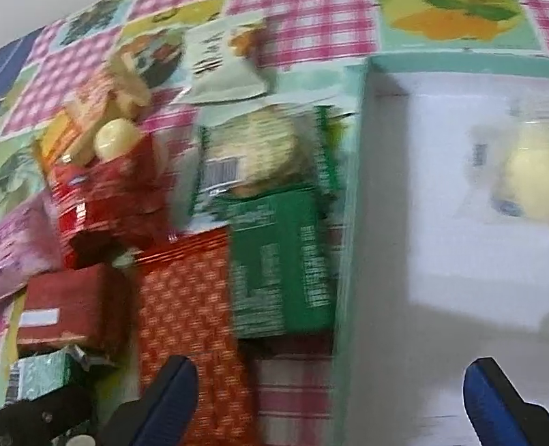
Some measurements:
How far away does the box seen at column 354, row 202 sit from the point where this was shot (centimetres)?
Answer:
17.6 centimetres.
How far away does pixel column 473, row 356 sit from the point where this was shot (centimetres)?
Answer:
15.5 centimetres.
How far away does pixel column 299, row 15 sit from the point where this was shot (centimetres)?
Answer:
30.5 centimetres.
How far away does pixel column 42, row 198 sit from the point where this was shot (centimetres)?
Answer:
24.8 centimetres.
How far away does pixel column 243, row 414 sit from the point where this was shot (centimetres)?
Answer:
16.4 centimetres.
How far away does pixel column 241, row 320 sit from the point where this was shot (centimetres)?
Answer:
16.8 centimetres.
